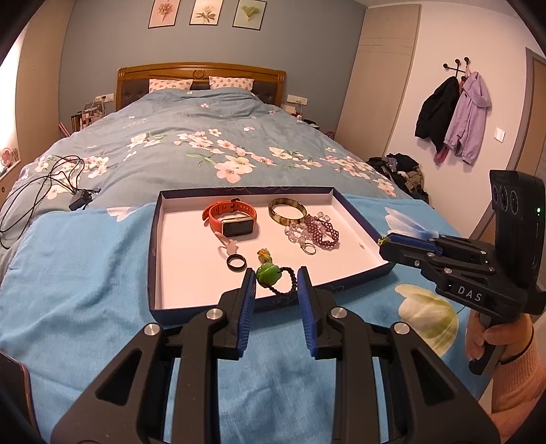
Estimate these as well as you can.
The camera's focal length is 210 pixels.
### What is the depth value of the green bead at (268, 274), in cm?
The green bead at (268, 274) sits about 12.0 cm away.

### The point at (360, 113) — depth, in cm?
The depth is 206.9 cm.

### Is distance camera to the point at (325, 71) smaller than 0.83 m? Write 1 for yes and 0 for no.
0

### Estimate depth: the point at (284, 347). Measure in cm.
Roughly 16.6 cm from the viewpoint.

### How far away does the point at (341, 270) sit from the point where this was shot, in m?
Looks like 0.257 m.

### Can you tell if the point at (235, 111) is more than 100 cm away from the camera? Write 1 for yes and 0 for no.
1

